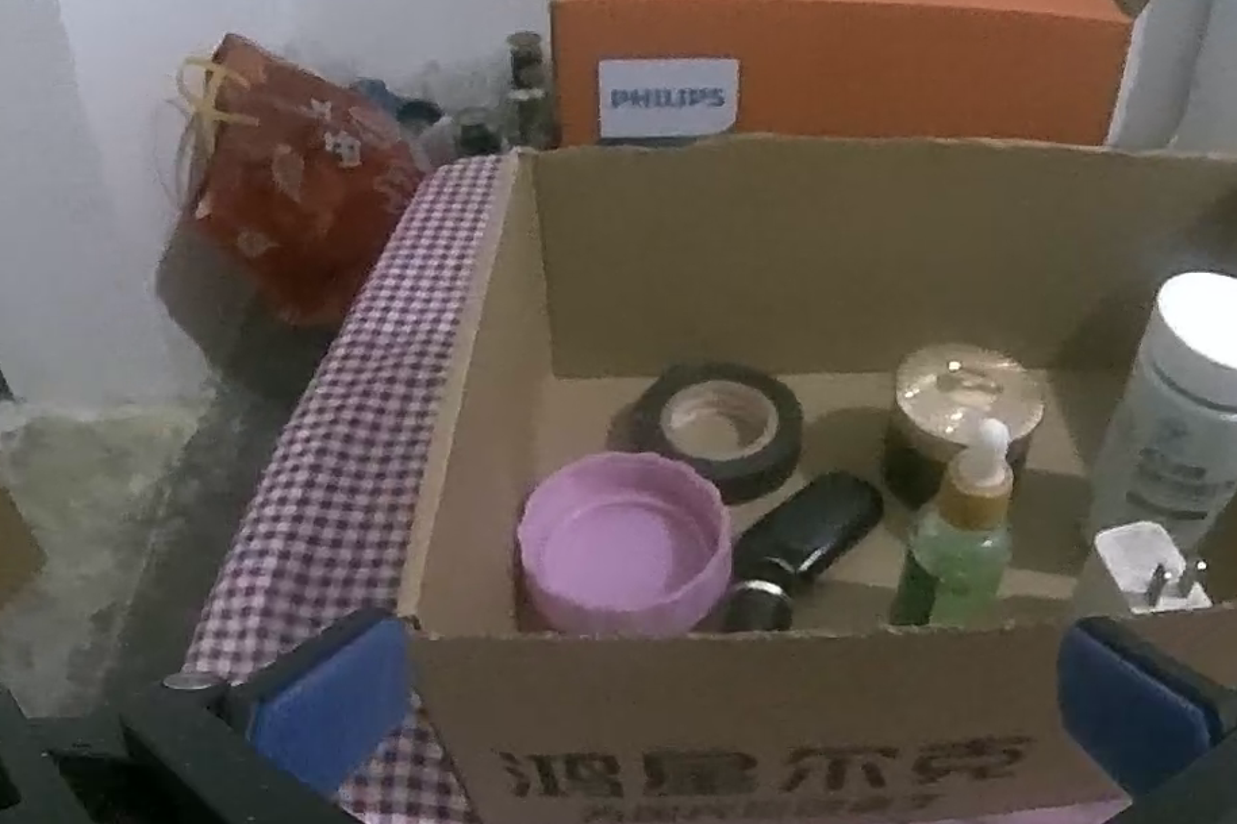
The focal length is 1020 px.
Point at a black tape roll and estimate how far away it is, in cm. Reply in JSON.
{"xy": [734, 424], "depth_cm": 39.1}
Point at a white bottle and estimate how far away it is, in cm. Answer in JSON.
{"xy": [1222, 345], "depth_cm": 27.8}
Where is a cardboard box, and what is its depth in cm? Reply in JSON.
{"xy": [802, 260], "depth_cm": 38.9}
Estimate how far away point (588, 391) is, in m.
0.414
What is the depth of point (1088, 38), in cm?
66.7
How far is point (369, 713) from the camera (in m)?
0.116
